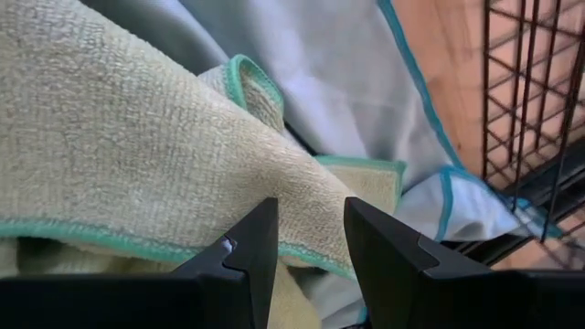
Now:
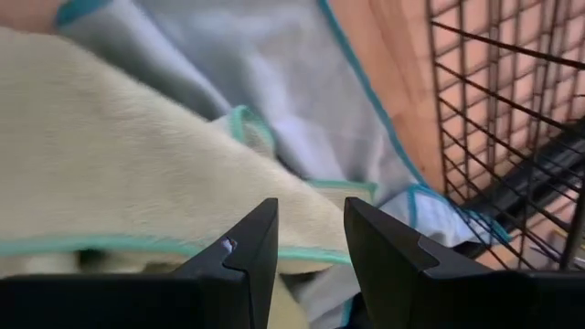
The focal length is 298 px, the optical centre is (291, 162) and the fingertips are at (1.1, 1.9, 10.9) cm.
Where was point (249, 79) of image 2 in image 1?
[254, 23]
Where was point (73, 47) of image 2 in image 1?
out of view
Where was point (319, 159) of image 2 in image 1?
[337, 130]
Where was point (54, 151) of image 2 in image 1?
out of view
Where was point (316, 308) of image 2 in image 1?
[330, 304]
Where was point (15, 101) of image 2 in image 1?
out of view
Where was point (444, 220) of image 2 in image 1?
[483, 208]
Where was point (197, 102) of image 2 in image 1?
[185, 49]
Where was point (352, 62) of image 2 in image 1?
[383, 6]
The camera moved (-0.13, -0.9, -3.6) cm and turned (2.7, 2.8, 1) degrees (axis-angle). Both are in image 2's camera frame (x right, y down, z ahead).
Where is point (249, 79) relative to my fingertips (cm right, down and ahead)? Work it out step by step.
Match in image 1: (254, 23)
Lens distortion: small
Corrected for the turn = (254, 23) rotated by (-2.7, -2.8, -1) degrees = (238, 40)
Parallax in y = 40 - 79 = -39 px
Pixels from centre = 40 - 162 = -122 px
Depth = (focal length * move down - pixels from centre * move ahead) / parallax = (298 * (-0.9) - (-122) * (-3.6)) / (-39) = (-268.2 - 439.2) / (-39) = -707.4 / (-39) = 18.1 cm
Right of the camera = (x - centre x) * depth / focal length = (249 - 291) * 18.1 / 298 = -2.6 cm
Down from the camera = (y - centre y) * depth / focal length = (79 - 162) * 18.1 / 298 = -5.0 cm
From the fingertips = (right, down, depth) - fingertips = (-2.6, -5.0, 18.1) - (1.1, 1.9, 10.9) = (-3.7, -6.9, 7.2) cm
Between the fingers? no
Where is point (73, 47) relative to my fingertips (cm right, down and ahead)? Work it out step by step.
Match in image 1: out of view, so can't triangulate
Depth: about 11.3 cm
Right of the camera = (x - centre x) * depth / focal length = (73 - 291) * 11.3 / 298 = -8.3 cm
Down from the camera = (y - centre y) * depth / focal length = (47 - 162) * 11.3 / 298 = -4.4 cm
From the fingertips = (right, down, depth) - fingertips = (-8.3, -4.4, 11.3) - (1.1, 1.9, 10.9) = (-9.4, -6.3, 0.4) cm
Between the fingers? no
